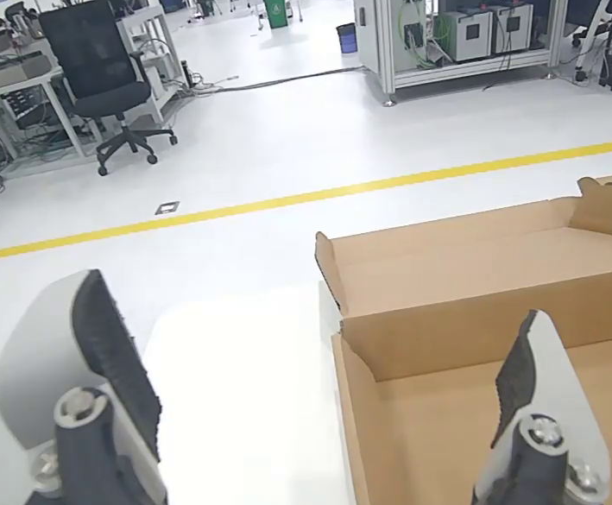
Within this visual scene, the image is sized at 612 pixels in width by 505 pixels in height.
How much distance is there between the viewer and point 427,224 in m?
0.58

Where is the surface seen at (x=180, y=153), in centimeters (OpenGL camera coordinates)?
(-88.2, 69.7, -299.3)

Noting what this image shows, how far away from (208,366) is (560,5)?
340.8 cm

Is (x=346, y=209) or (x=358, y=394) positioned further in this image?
(x=346, y=209)

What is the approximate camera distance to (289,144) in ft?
9.06

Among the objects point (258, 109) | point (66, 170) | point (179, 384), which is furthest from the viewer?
point (258, 109)

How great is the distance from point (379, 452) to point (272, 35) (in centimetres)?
570.6

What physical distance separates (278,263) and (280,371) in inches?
53.34

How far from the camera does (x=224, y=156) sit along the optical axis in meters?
2.81

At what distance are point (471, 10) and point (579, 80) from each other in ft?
2.85

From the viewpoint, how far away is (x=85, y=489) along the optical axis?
0.07 m

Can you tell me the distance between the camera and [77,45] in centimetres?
282.2

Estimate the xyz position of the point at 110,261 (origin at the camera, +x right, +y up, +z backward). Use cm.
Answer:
(-94.4, -4.1, -199.4)

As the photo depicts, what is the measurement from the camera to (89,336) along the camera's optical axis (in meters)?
0.09

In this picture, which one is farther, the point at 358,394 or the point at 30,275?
the point at 30,275

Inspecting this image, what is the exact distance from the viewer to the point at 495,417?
12.03 inches

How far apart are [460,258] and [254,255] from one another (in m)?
1.43

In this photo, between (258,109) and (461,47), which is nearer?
(461,47)

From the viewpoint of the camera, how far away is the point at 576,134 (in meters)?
2.21

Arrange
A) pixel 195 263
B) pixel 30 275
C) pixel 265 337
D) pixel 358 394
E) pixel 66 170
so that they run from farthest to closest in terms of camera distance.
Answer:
pixel 66 170, pixel 30 275, pixel 195 263, pixel 265 337, pixel 358 394

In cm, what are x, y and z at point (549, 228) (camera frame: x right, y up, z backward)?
(31.4, 3.2, -52.8)

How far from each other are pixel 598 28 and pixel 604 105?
29.19 inches

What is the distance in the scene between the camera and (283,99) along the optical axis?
3538mm
